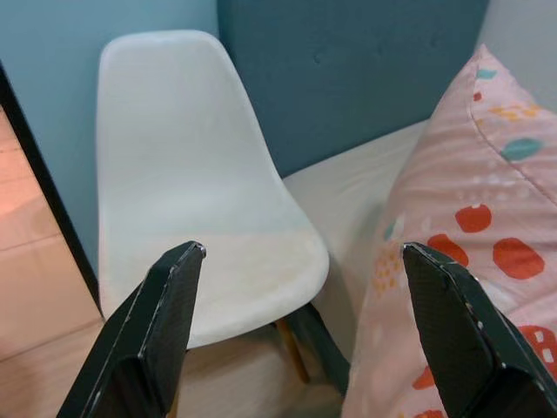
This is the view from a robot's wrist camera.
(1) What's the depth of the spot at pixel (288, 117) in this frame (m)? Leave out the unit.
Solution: 0.831
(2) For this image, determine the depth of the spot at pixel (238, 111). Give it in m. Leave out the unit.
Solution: 0.769
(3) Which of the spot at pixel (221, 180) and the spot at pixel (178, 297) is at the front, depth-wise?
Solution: spot at pixel (178, 297)
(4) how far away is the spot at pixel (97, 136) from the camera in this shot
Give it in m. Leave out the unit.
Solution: 0.714
